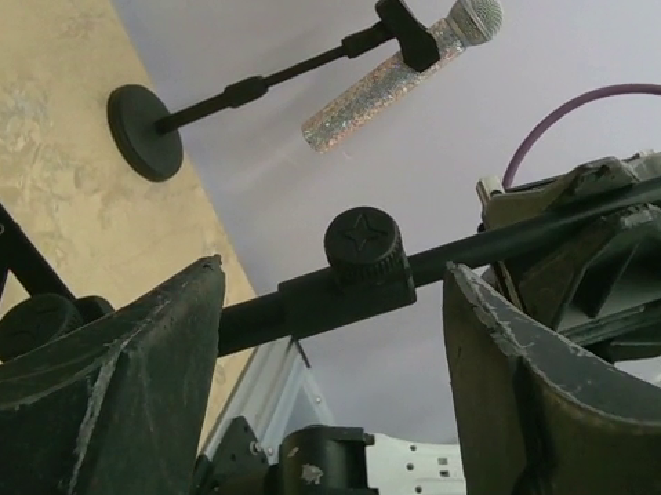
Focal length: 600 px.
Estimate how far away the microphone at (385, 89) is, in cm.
59.2
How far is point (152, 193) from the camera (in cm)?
62.4
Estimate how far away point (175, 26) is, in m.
0.71
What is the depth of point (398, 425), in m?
0.83
